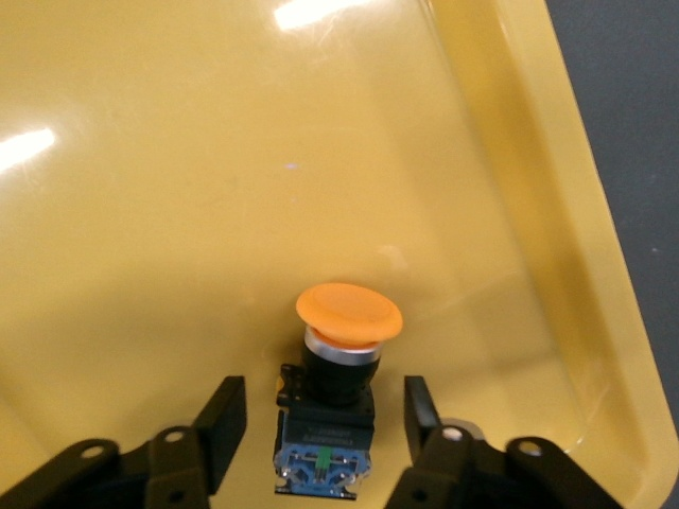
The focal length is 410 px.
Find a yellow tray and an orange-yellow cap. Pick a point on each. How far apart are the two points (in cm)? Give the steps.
Yellow tray: pixel (244, 154), depth ≈ 15.2 cm
Orange-yellow cap: pixel (352, 315), depth ≈ 14.0 cm
Offset across the image ≈ 7.0 cm
Depth offset = 15.2 - 14.0 = 1.2 cm
Straight-line distance = √(offset across the image² + depth offset²) = √(7.0² + 1.2²) = 7.1 cm
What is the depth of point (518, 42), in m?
0.129
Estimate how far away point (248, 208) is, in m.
0.157
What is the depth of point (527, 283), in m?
0.176
